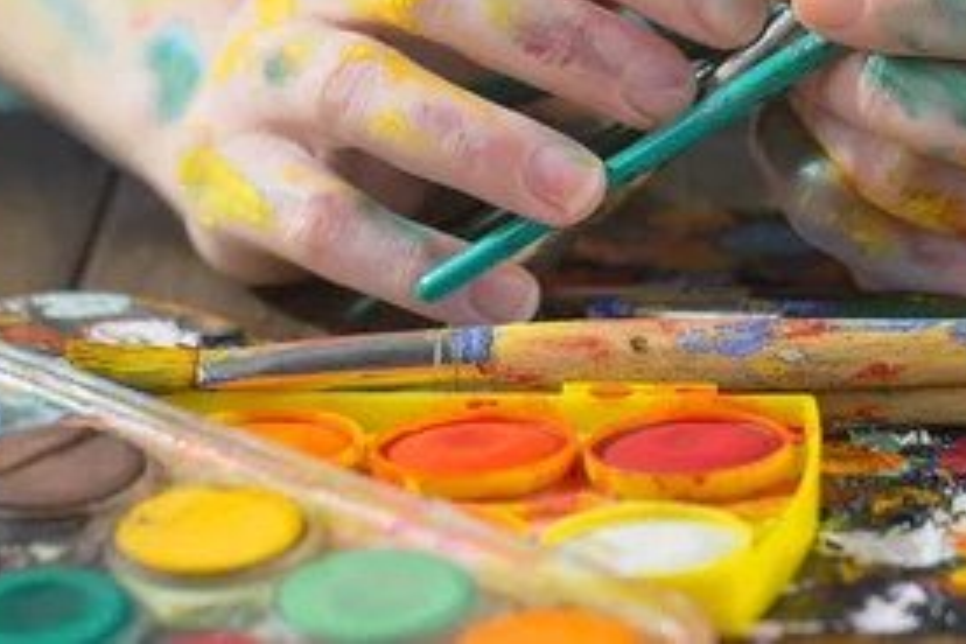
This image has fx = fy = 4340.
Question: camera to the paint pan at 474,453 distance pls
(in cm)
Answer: Maybe 75.1 cm.

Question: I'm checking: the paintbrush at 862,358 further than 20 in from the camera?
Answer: yes

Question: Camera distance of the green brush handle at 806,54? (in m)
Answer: 0.798 m, roughly.

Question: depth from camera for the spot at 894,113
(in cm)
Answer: The camera is 80.7 cm from the spot at 894,113.

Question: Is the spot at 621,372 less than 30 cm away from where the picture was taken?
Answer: no

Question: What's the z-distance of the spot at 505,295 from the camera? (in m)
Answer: 0.834 m, roughly.

